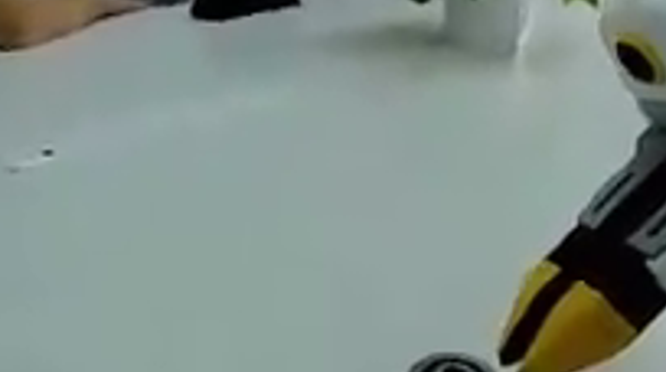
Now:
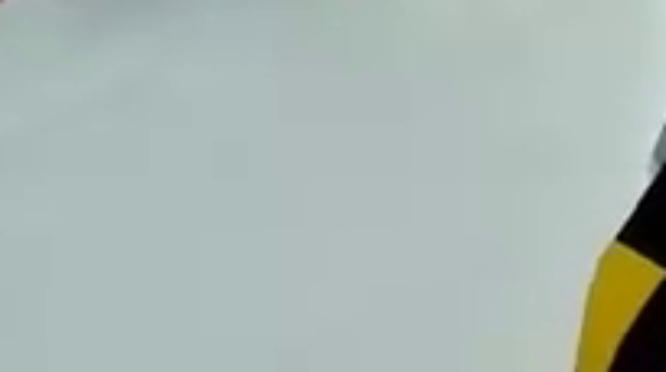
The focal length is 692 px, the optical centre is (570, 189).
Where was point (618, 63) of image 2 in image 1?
hidden
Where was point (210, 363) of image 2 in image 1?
[316, 295]
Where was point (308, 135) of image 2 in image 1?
[392, 188]
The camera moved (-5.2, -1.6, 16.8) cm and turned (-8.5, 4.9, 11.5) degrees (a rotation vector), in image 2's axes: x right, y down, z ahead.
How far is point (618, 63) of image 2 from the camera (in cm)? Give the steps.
Same point in image 1: hidden, so can't triangulate
Estimated depth ≈ 39.2 cm
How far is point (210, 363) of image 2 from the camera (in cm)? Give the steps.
Same point in image 1: (316, 295)
Lens distortion: too large to triangulate
Estimated depth ≈ 18.1 cm
